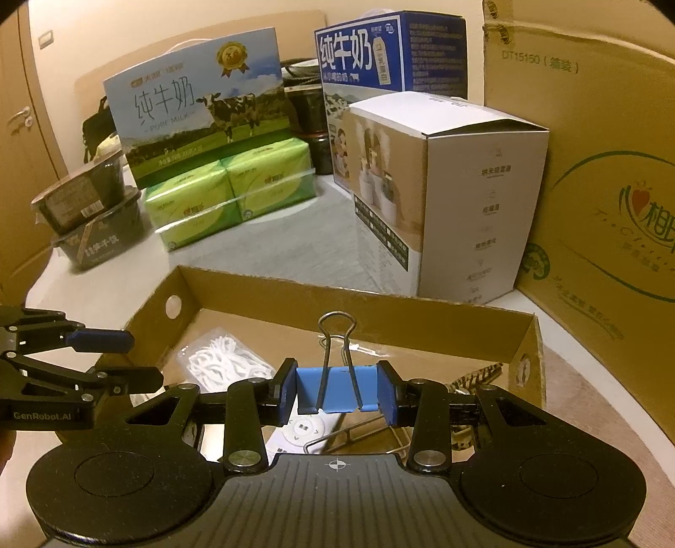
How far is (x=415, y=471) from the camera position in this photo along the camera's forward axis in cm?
5.5

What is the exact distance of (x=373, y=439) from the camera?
0.713 feet

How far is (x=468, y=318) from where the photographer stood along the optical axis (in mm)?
224

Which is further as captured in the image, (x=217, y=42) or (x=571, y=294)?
(x=217, y=42)

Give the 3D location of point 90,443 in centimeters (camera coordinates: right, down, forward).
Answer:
(-5.6, 3.4, 4.9)

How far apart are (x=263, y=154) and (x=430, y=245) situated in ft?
1.078

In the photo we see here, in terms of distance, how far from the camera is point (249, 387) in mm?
89

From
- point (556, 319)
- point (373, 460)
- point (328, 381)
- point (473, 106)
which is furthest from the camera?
point (556, 319)

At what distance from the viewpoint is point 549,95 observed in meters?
0.176

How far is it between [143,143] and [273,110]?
21.3 centimetres

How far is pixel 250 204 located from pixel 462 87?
342 mm

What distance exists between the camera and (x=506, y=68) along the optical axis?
0.201 meters

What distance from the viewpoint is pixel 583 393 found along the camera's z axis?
20.9cm

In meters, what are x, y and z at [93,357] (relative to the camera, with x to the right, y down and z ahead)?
(-0.301, 0.082, 0.300)

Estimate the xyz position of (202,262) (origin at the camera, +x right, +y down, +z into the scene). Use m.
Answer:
(-0.187, -0.041, 0.411)

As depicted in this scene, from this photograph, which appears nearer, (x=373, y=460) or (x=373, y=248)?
(x=373, y=460)

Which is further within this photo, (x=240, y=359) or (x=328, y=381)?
(x=240, y=359)

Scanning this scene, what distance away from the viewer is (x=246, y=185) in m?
0.439

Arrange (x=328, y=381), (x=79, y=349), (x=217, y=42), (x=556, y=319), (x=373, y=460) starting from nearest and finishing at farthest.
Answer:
(x=373, y=460) < (x=328, y=381) < (x=79, y=349) < (x=556, y=319) < (x=217, y=42)

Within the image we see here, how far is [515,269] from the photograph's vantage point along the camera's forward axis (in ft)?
0.944

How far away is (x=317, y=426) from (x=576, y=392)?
0.752 feet

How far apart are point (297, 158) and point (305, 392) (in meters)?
0.411

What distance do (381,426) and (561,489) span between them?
0.196m
